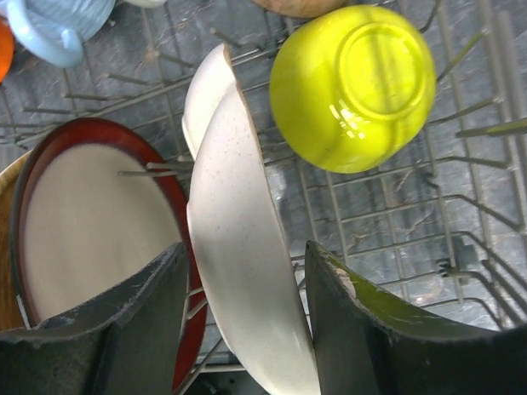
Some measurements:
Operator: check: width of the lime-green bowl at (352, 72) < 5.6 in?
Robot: Yes.
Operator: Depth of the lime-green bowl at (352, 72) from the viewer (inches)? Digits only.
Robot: 8.5
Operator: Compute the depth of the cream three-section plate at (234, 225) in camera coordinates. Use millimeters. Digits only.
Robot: 132
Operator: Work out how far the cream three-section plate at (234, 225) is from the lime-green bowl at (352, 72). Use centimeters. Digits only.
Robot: 13.7
